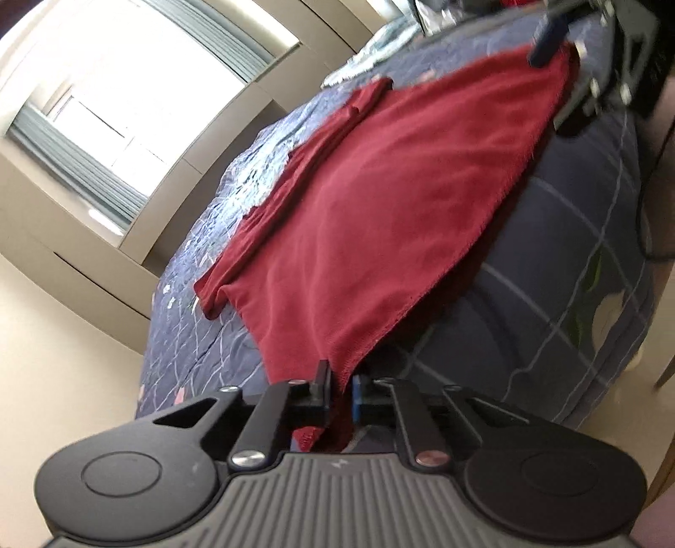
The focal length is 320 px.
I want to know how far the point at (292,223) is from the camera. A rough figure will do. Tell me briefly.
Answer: The point at (292,223) sits about 40 centimetres away.
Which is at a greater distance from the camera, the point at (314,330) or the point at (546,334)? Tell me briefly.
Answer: The more distant is the point at (314,330).
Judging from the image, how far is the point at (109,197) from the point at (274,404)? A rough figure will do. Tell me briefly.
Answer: Roughly 250 centimetres.
